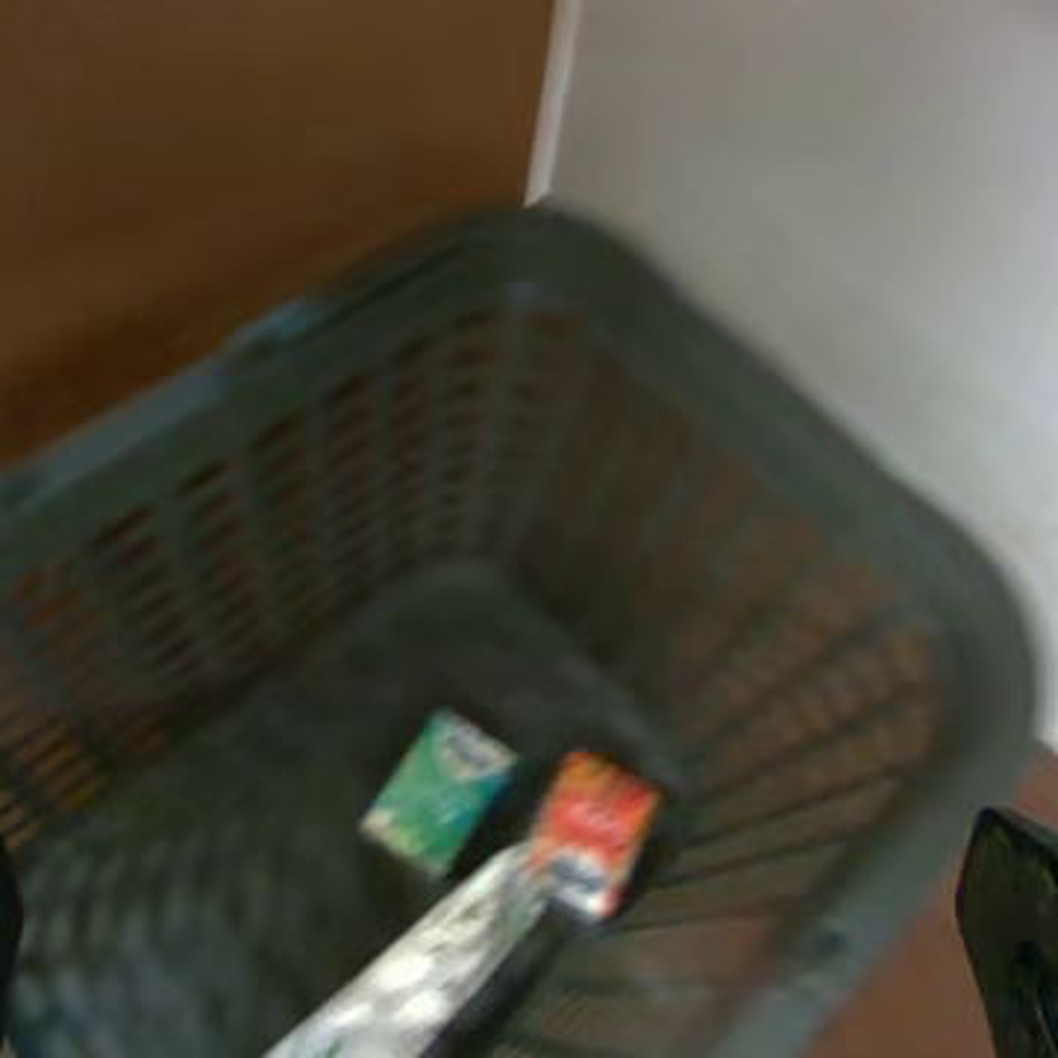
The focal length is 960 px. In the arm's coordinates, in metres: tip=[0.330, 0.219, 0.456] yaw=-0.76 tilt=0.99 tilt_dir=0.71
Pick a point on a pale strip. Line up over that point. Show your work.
Pale strip: at (407, 985)
Where the gripper would land: (357, 1039)
Offset right in the picture ≈ 0.020 m
Offset up in the picture ≈ 0.020 m
Picture right, in the arm's axes = (cos(yaw), sin(yaw)) = (cos(-0.76), sin(-0.76)) = (0.725, -0.689)
Picture up, in the arm's axes = (-sin(yaw), cos(yaw)) = (0.689, 0.725)
Move = offset right × picture right + offset up × picture up = 0.020 × (0.725, -0.689) + 0.020 × (0.689, 0.725) = (0.028, 0.001) m
Goal = tip + move = (0.330, 0.219) + (0.028, 0.001) = (0.358, 0.220) m
Length of the move = √(0.028² + 0.001²) = 0.028 m
Lined up already (within 0.02 m)? 0.028 ≥ 0.02, so no
